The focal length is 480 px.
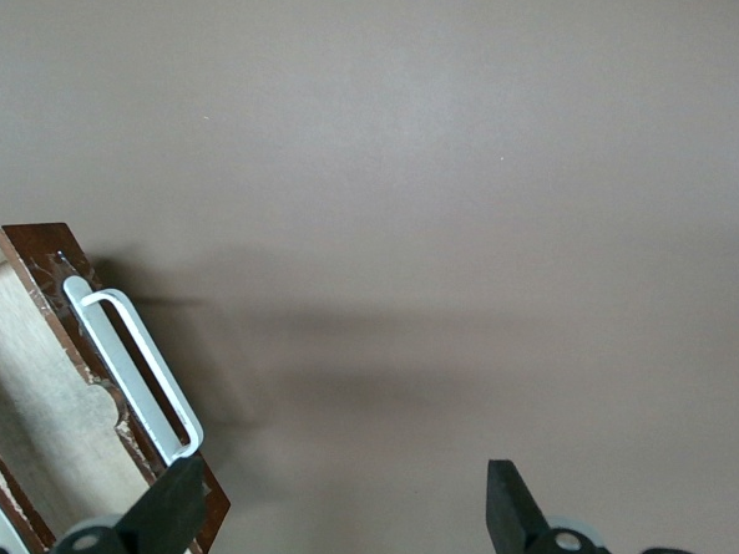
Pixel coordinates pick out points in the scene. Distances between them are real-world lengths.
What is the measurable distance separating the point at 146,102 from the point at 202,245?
0.540 ft

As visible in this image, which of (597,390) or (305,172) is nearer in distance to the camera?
(305,172)

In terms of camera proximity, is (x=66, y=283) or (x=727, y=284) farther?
(x=727, y=284)

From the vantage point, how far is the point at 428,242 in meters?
0.550

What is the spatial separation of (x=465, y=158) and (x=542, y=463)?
1.284ft

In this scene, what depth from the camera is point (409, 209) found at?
543 millimetres

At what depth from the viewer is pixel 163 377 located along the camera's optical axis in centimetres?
42.7

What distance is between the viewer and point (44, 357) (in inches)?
17.46

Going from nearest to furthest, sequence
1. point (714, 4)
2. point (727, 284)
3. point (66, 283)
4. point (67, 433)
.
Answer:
point (66, 283)
point (67, 433)
point (714, 4)
point (727, 284)

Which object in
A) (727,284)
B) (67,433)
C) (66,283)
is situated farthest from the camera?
(727,284)

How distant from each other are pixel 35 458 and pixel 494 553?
552 mm

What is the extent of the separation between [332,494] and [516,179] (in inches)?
17.95

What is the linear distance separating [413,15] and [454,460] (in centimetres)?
51.8

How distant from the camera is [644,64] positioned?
500 millimetres

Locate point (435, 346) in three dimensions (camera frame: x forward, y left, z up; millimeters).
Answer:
(576, -79, -84)

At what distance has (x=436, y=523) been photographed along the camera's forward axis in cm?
62.8

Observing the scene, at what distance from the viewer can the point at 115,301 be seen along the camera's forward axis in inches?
16.33

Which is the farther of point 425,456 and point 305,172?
point 425,456

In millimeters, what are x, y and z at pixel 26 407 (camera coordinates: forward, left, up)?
(451, 320, -122)

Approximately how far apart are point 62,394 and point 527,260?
19.39 inches

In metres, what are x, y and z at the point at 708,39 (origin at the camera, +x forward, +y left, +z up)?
(0.492, -0.347, 0.243)

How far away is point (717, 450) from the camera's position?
1.931 ft

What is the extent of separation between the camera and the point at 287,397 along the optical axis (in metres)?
0.600
